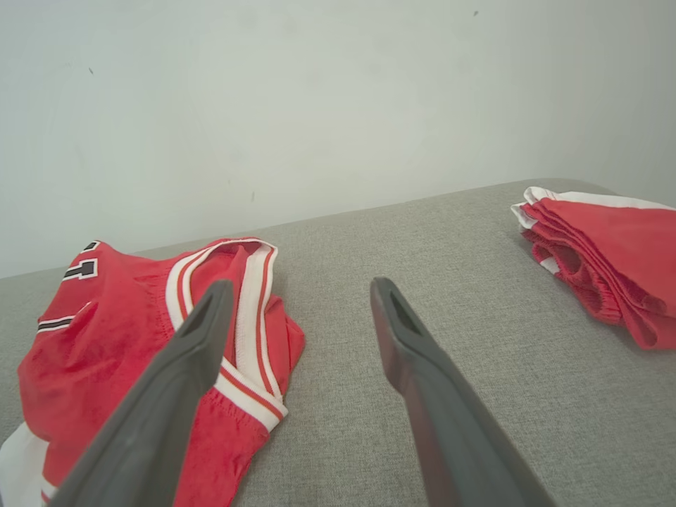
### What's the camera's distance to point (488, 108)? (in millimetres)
Roughly 567 millimetres.

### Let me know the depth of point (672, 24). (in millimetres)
521 millimetres or so.

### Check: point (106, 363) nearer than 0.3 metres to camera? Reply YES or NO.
YES

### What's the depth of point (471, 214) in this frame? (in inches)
Roughly 16 inches.

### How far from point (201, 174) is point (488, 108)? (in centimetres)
About 48 centimetres.

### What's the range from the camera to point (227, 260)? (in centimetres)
The camera is 26 centimetres from point (227, 260).

